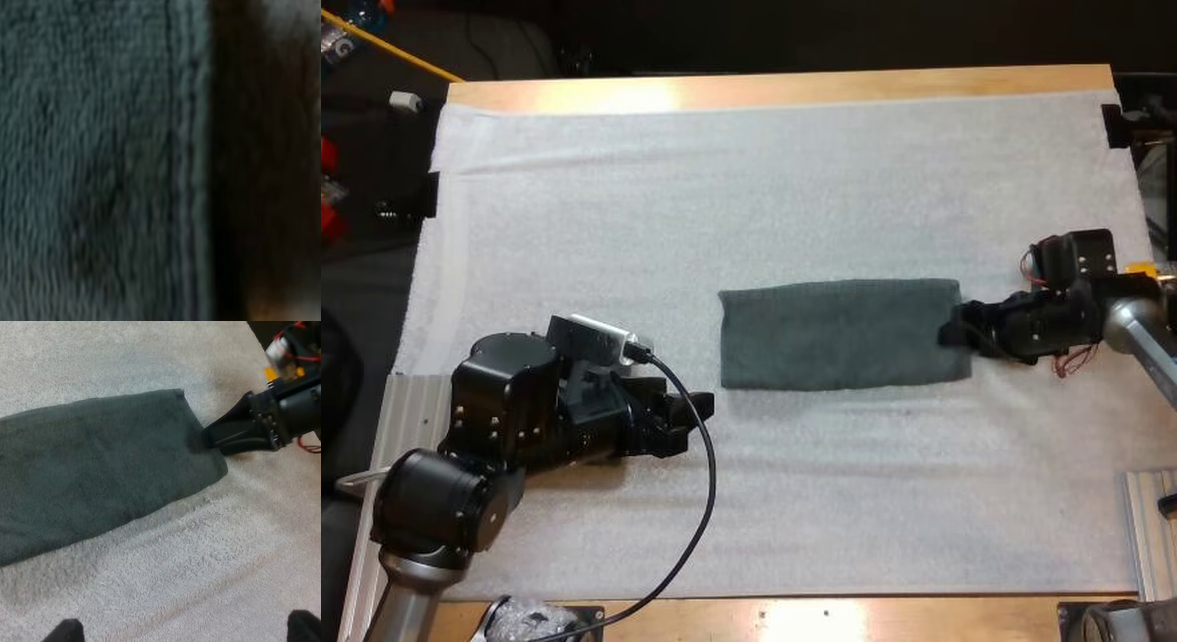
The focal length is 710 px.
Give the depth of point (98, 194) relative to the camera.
12.9 cm.
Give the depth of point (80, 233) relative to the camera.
12.8 cm.
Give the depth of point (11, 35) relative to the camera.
13.9 cm.
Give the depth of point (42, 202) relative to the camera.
13.0 cm.
